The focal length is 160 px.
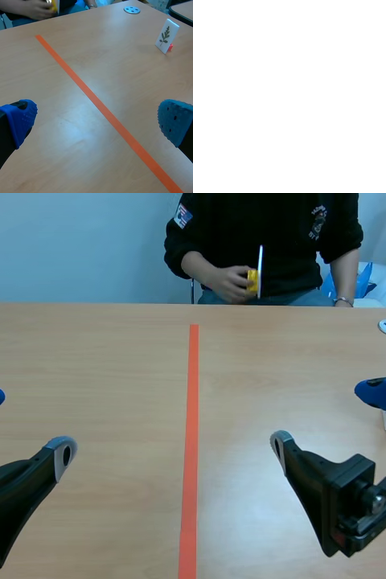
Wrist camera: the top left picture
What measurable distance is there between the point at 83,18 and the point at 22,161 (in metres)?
0.53

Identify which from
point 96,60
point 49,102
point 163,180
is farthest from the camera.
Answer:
point 96,60

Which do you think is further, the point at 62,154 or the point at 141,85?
the point at 141,85

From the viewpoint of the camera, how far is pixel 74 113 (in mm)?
345

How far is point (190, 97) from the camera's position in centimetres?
41.3

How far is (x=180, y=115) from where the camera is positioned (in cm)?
8.8

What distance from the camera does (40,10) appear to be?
2.068ft

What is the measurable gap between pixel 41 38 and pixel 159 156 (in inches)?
18.24

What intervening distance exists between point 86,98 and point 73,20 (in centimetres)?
35.9

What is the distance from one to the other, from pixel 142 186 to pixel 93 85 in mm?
239

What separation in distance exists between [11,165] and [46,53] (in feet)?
1.02

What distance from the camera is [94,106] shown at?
1.189ft

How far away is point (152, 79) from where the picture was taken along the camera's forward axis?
0.44 metres

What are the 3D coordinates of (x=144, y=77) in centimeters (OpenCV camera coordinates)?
(12.8, -5.2, 43.9)

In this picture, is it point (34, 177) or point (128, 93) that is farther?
point (128, 93)

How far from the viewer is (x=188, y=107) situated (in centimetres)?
8.5

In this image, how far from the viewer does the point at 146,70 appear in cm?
45.7

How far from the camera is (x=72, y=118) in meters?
0.34

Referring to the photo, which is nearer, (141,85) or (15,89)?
(15,89)

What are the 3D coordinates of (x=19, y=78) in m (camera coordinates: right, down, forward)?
(-0.195, -0.046, 0.388)

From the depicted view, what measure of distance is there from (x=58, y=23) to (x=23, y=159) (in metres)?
0.47

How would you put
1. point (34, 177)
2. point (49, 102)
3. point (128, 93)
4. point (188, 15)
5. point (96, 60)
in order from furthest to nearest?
point (188, 15) → point (96, 60) → point (128, 93) → point (49, 102) → point (34, 177)

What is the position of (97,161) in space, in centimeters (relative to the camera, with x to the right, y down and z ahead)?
(0.1, 12.0, 29.0)
